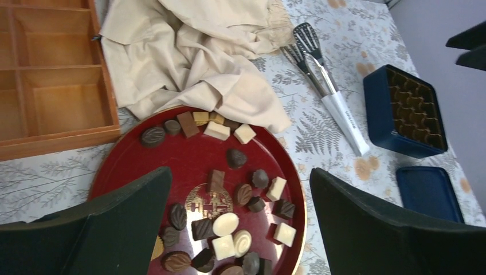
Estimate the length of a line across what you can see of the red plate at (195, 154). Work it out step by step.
Physical size ~ 29.4 cm
Opposite edges: (100, 169), (304, 202)
Size in pixels = sqrt((304 - 100)**2 + (202 - 169)**2) = 207 px
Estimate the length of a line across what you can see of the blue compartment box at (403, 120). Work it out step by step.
Physical size ~ 21.5 cm
Opposite edges: (391, 65), (412, 156)
Size in pixels = sqrt((412 - 391)**2 + (156 - 65)**2) = 93 px
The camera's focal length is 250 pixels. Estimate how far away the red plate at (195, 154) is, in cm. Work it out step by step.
Depth = focal length * physical size / size in pixels = 250 * 29.4 / 207 = 35.5 cm
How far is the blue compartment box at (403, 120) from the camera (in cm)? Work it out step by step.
Depth = focal length * physical size / size in pixels = 250 * 21.5 / 93 = 57.8 cm
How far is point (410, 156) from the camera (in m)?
0.579
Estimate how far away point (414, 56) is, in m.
0.772
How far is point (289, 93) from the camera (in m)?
0.486
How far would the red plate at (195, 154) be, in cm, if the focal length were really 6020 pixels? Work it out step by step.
Depth = focal length * physical size / size in pixels = 6020 * 29.4 / 207 = 855.0 cm
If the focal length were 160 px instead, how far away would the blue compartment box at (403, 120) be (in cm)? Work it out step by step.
Depth = focal length * physical size / size in pixels = 160 * 21.5 / 93 = 37.0 cm
